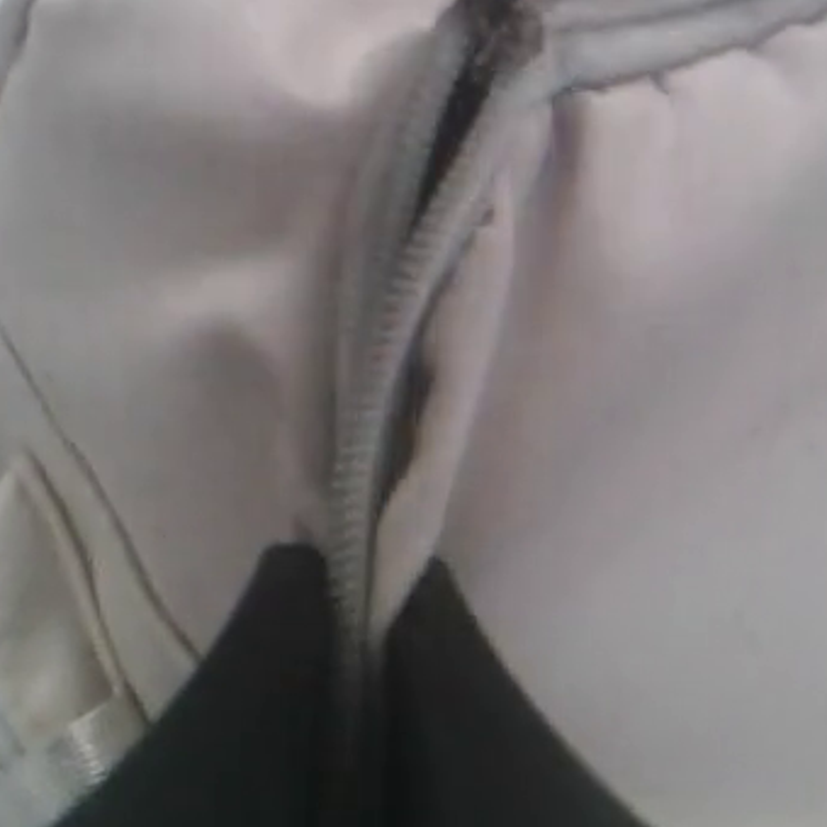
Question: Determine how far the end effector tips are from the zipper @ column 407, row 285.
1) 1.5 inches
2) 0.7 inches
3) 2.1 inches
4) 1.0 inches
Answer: 1)

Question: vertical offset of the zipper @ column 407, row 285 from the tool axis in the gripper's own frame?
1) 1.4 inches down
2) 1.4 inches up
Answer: 2)

